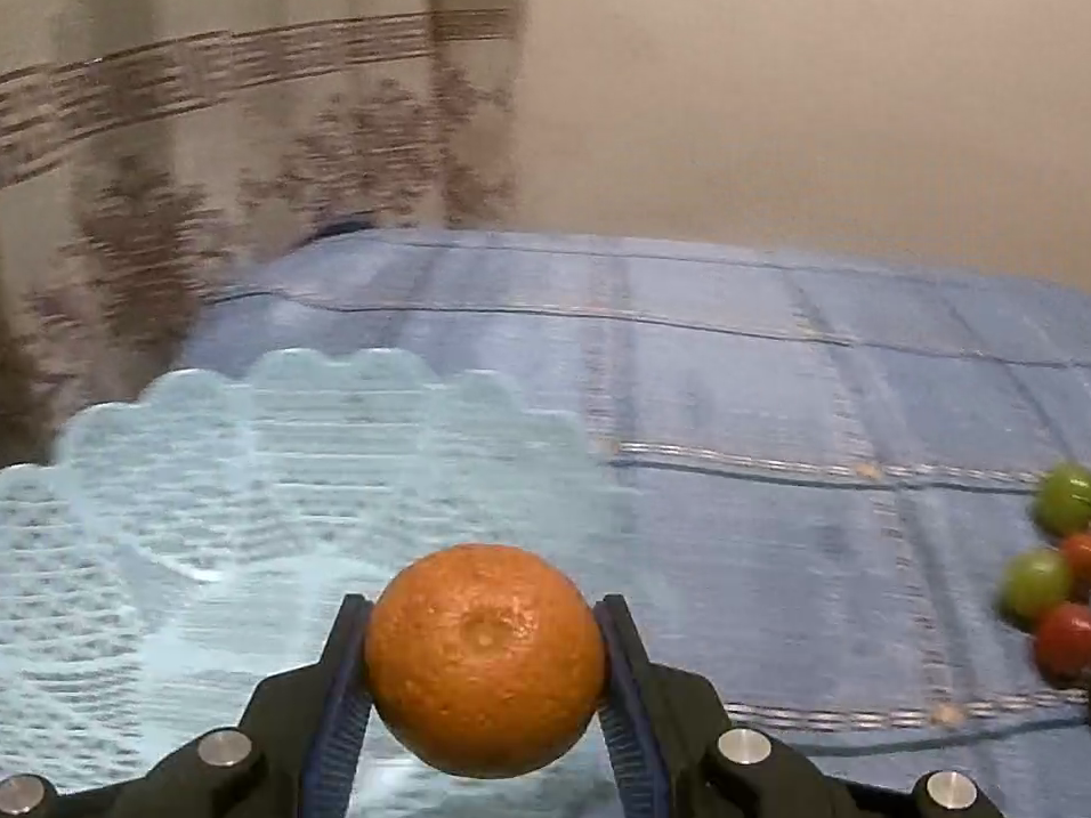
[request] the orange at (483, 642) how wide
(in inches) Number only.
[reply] 1.4
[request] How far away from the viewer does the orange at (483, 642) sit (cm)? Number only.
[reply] 9.6
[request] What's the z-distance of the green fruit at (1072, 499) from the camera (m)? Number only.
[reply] 0.224
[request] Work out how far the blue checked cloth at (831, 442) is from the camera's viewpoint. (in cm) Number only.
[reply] 29.9
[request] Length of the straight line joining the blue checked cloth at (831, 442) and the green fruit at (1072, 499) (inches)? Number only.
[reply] 4.8
